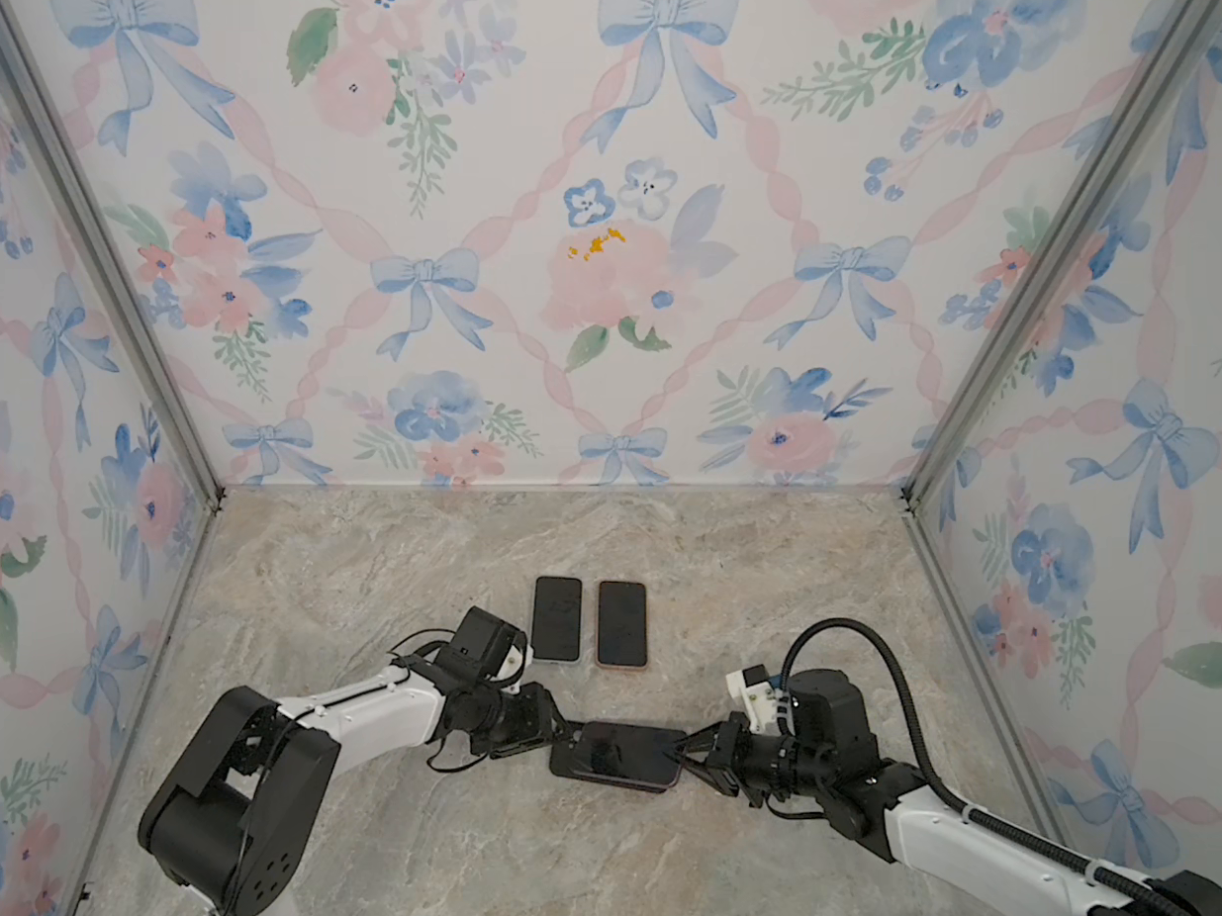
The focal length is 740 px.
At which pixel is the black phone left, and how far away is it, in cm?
(556, 615), 107.1 cm
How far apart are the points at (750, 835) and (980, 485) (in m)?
0.658
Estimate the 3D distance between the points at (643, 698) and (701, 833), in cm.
18.8
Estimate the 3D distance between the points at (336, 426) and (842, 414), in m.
0.795
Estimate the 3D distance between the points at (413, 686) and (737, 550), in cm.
67.9
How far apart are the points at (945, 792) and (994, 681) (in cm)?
58.6
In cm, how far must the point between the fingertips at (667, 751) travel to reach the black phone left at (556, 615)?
28.9
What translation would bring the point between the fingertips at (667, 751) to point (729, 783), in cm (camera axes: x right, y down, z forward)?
4.9, 1.4, -7.9
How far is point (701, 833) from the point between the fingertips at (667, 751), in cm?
12.2
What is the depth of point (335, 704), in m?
0.560
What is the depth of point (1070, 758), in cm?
92.5
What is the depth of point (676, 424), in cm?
116.8
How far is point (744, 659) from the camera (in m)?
1.041
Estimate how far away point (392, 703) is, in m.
0.606
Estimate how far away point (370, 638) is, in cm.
105.2
